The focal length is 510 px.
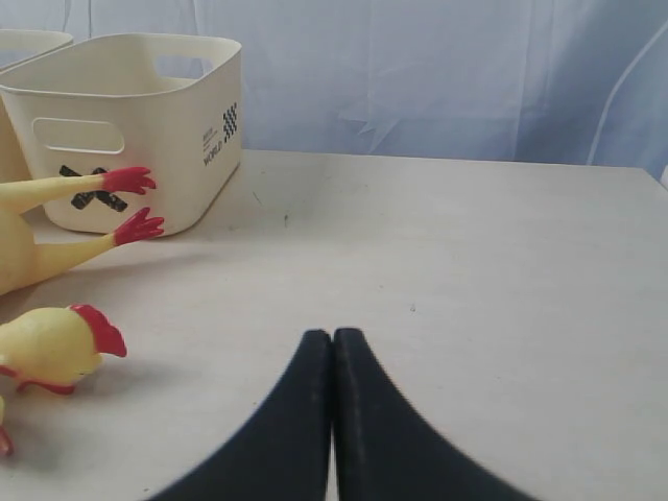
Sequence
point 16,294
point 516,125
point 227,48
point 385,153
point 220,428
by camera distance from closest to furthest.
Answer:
point 220,428
point 16,294
point 227,48
point 516,125
point 385,153

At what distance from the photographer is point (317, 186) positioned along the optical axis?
59.3cm

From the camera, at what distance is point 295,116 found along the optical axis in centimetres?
76.7

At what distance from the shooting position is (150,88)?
660 millimetres

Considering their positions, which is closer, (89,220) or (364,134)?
(89,220)

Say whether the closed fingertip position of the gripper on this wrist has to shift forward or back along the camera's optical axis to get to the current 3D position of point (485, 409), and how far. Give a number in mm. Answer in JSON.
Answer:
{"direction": "forward", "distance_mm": 209}

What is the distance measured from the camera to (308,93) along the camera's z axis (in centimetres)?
74.7

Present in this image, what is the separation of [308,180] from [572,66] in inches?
14.68

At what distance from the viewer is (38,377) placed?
0.313 meters

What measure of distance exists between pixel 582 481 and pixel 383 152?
21.49 inches

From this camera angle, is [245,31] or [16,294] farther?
[245,31]

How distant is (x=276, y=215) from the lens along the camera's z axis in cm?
53.4

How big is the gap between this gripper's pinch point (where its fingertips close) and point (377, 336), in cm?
27.0

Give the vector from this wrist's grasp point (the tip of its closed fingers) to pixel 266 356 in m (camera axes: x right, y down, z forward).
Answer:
(-0.046, 0.058, 0.244)

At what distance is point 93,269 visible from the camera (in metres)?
0.450

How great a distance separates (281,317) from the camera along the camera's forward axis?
398 mm

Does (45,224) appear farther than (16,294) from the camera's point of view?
Yes

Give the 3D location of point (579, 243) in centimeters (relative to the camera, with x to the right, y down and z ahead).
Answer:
(23.6, 1.4, 49.5)

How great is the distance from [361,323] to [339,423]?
30.8cm

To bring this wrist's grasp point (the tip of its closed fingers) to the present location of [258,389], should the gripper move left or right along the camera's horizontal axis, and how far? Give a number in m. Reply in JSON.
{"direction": "left", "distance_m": 0.048}

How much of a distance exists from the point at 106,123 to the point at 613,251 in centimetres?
46.3

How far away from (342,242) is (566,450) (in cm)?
25.4

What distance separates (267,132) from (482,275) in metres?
0.451

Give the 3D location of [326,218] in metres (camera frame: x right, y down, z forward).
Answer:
(-0.007, -0.011, 0.529)

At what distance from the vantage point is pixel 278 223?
520 millimetres

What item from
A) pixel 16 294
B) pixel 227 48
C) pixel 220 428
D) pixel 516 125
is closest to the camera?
pixel 220 428

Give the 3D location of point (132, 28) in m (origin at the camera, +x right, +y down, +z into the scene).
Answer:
(-0.290, -0.289, 0.750)
